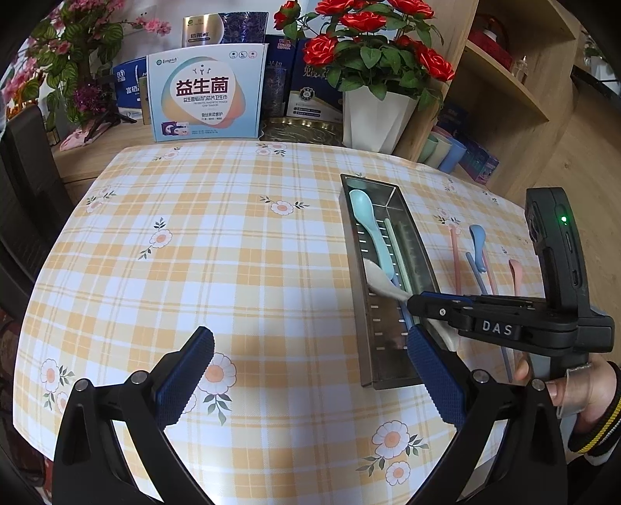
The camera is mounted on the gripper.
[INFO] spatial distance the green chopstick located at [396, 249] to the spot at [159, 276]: 0.296 m
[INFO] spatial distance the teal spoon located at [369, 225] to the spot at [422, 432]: 0.260 m
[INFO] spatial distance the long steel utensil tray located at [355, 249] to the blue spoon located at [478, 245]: 0.288 m
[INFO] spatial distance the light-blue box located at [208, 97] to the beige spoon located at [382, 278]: 0.506 m
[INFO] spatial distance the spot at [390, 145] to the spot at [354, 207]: 0.271 m
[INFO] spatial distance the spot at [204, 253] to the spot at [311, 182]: 0.212 m
